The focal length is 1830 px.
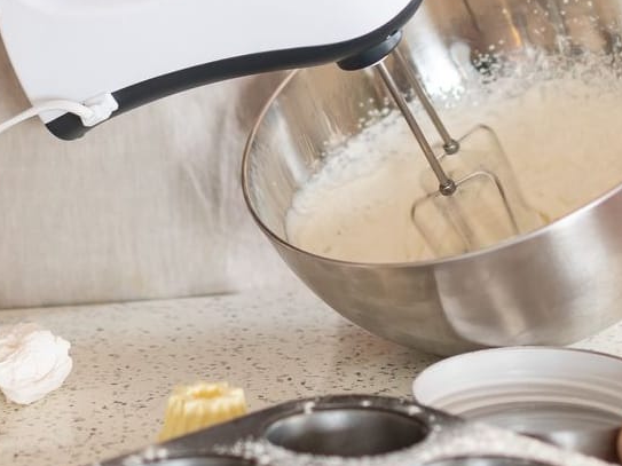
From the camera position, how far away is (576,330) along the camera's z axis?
101 cm

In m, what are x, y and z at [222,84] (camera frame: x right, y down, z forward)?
(-0.07, -0.11, 1.35)

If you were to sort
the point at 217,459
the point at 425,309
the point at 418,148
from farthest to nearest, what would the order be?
the point at 418,148 → the point at 425,309 → the point at 217,459

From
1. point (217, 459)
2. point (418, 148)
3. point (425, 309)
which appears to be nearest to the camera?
point (217, 459)

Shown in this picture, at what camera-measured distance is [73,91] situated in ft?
3.43

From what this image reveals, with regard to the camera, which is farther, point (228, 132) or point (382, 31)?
point (228, 132)

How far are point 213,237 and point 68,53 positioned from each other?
35 centimetres

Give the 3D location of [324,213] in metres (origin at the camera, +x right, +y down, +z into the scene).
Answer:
(0.01, -0.01, 1.17)

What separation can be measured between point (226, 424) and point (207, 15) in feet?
0.79

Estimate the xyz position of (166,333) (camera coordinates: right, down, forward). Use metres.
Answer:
(-0.09, 0.06, 1.16)

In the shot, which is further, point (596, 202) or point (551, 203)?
point (551, 203)

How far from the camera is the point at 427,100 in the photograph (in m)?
1.13

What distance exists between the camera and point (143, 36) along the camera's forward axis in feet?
3.32

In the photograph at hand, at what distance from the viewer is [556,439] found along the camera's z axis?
2.90ft

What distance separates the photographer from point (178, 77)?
1027mm

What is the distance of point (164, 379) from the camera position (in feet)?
3.51

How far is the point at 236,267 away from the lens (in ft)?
4.50

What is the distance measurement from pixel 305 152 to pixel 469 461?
1.32ft

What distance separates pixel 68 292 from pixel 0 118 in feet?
0.46

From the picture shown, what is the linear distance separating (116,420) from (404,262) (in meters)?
0.18

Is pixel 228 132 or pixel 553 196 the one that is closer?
pixel 553 196

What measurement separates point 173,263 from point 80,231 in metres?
0.07

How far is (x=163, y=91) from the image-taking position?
1038mm
